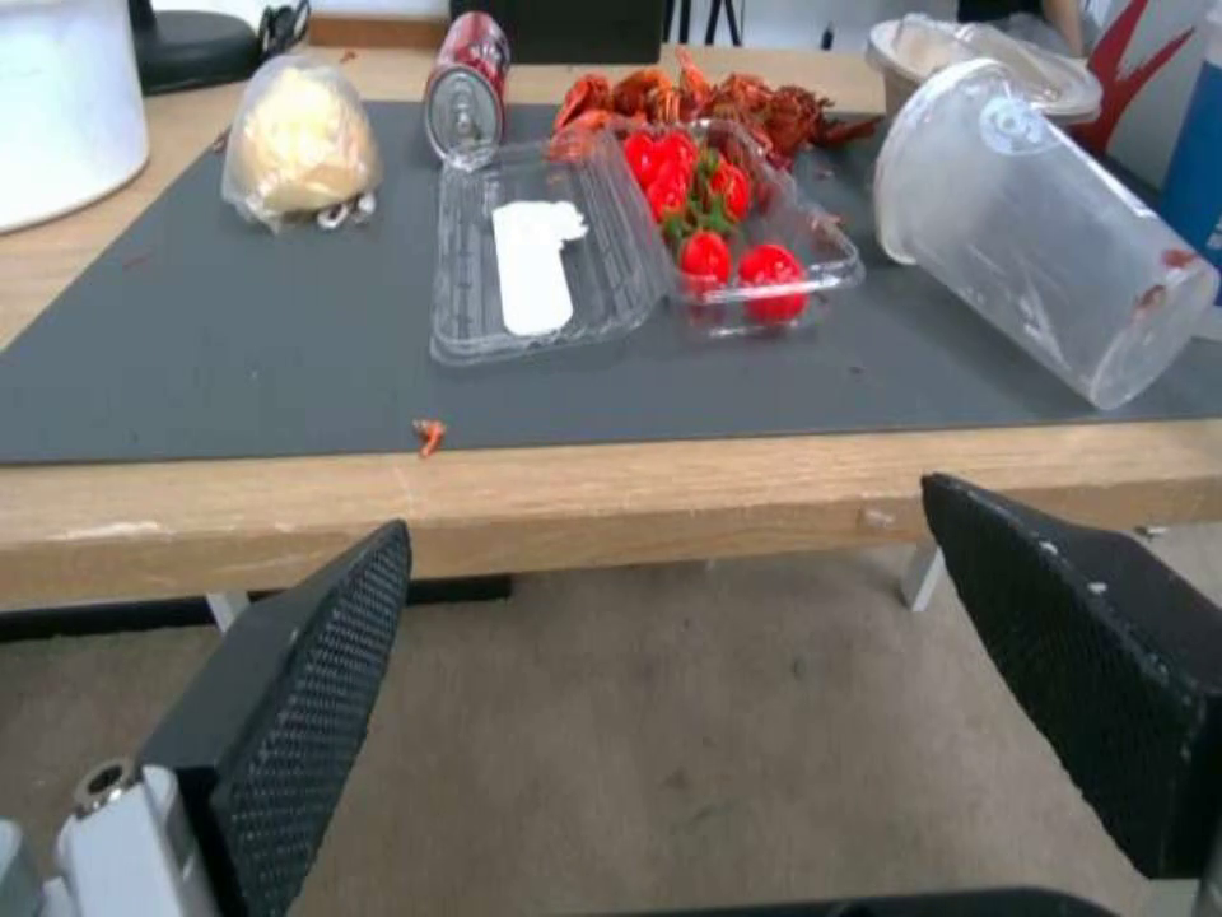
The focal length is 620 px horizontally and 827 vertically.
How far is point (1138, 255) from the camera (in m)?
0.26
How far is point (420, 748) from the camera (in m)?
0.98
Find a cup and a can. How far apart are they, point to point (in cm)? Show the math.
Cup: pixel (990, 201), depth ≈ 29.7 cm
Can: pixel (465, 91), depth ≈ 42.0 cm
Gap in the image plane ≈ 29.9 cm
Depth gap = 42.0 - 29.7 = 12.3 cm
Straight-line distance = √(gap in the image plane² + depth gap²) = √(29.9² + 12.3²) = 32.3 cm
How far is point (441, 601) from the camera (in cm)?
117.5
